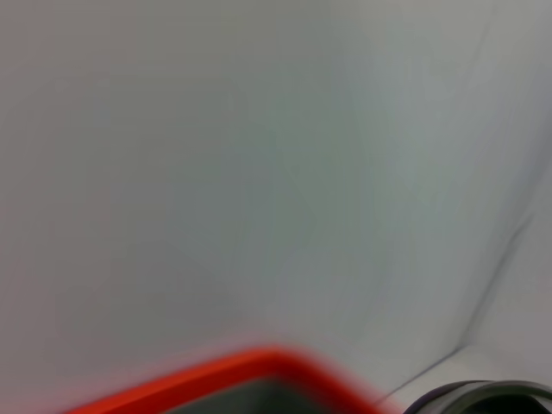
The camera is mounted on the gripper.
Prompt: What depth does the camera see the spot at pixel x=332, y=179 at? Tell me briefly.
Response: Approximately 353 millimeters.

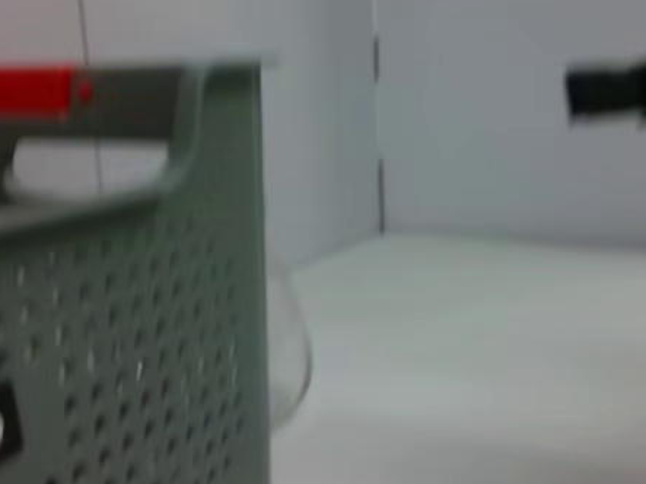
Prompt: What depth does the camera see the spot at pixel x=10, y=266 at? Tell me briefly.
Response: Approximately 224 millimeters.

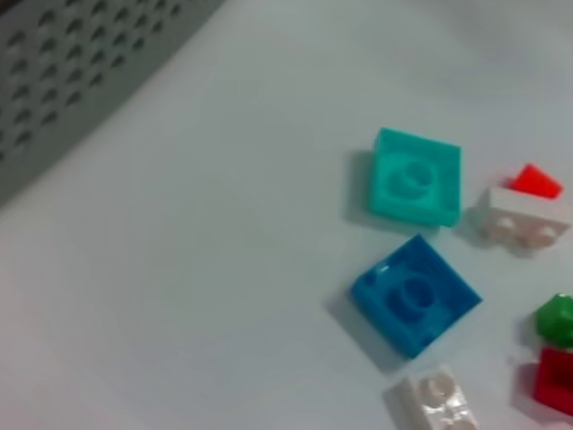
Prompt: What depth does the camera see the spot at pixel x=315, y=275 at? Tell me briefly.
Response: Approximately 297 millimeters.

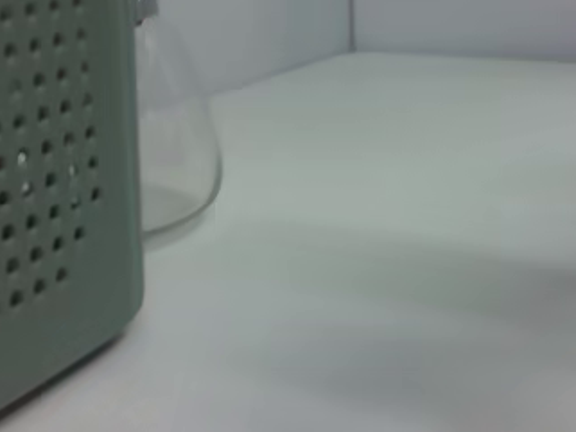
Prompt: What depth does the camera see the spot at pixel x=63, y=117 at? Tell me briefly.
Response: Approximately 327 millimeters.

